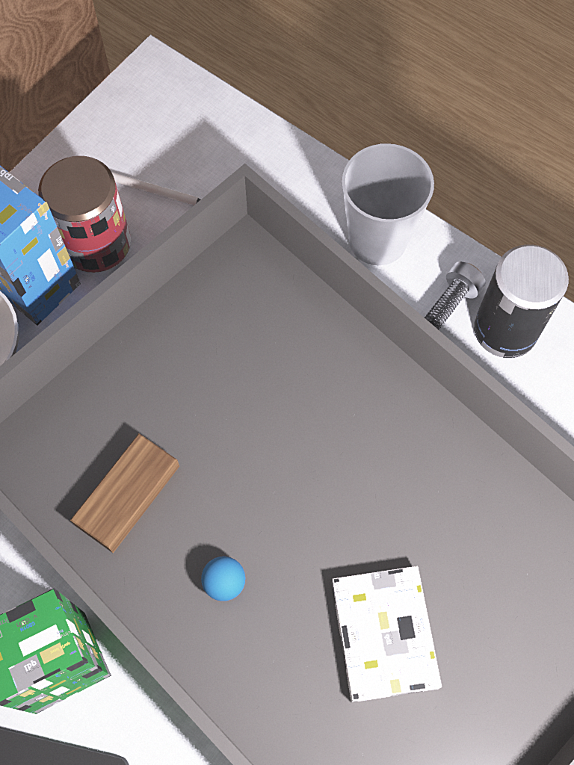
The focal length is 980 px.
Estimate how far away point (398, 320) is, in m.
0.95
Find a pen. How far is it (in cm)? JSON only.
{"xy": [155, 189], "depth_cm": 105.5}
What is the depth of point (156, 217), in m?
1.05
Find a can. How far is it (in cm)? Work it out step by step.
Position in the image: (520, 300)
Opposite edges: (489, 286), (550, 317)
Size in the image = sqrt((550 - 489)**2 + (317 - 286)**2) = 68 px
Real size ~ 6.3 cm
Depth = focal length * real size / size in the image = 980 * 6.3 / 68 = 90.8 cm
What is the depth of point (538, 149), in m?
1.83
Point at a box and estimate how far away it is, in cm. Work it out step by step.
Position in the image: (385, 634)
Opposite edges: (376, 572), (396, 695)
Size in the image = sqrt((396 - 376)**2 + (695 - 572)**2) = 125 px
Real size ~ 10.6 cm
Depth = focal length * real size / size in the image = 980 * 10.6 / 125 = 83.1 cm
